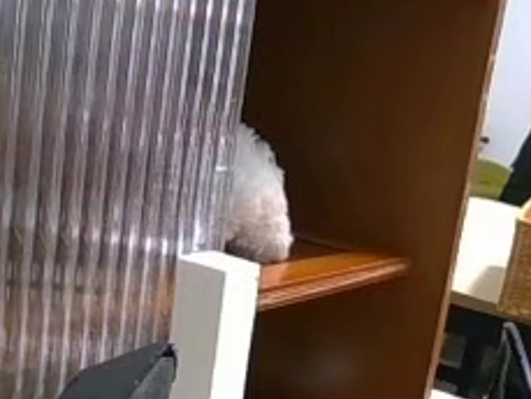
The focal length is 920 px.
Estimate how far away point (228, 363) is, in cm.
31.0
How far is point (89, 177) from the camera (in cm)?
26.4
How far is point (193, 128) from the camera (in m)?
0.300
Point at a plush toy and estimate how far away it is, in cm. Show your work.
Position in the image: (260, 228)
Edge pixels: (259, 138), (259, 260)
Apparent span = 260 - 138 = 122 px
Actual span ≈ 5.6 cm
Depth = focal length · actual span / apparent span = 920 · 5.6 / 122 = 42.2 cm
